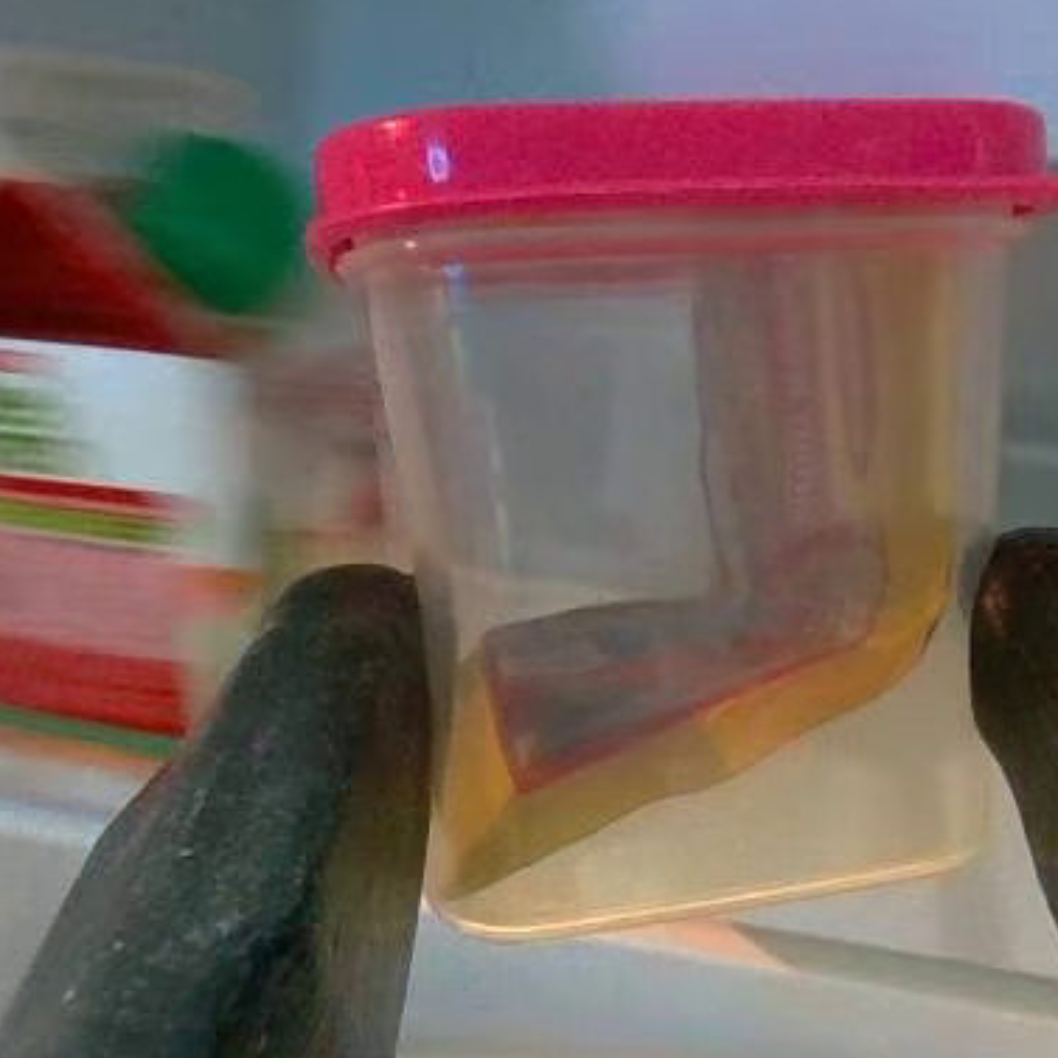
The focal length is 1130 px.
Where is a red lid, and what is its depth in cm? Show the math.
Location: (405, 169)
Endpoints: (317, 190), (1042, 138)
Size in the image = √((1042 − 317)² + (190 − 138)²) = 727 px
True size ≈ 5.6 cm
Depth = focal length × true size / size in the image = 1130 × 5.6 / 727 = 8.7 cm
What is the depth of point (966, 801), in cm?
10.4
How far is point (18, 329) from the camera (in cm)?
16.5
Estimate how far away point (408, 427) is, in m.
0.093
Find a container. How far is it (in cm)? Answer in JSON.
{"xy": [686, 338], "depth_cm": 8.9}
